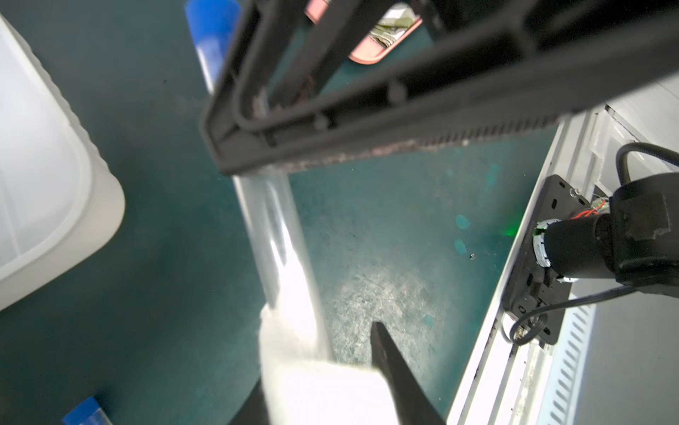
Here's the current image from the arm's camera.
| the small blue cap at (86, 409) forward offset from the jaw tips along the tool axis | 2.4 cm |
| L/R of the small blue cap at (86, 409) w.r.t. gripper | Left |
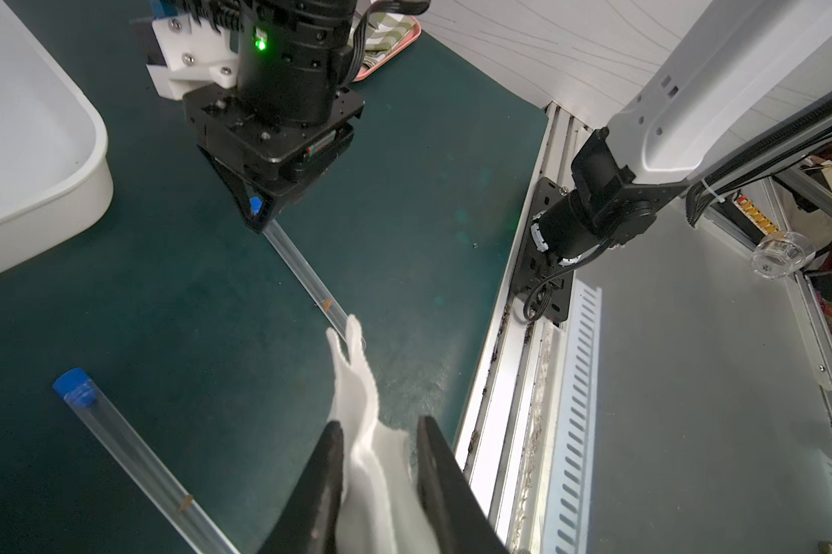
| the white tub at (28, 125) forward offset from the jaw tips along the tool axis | 22.9 cm |
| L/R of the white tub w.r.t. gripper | Left |
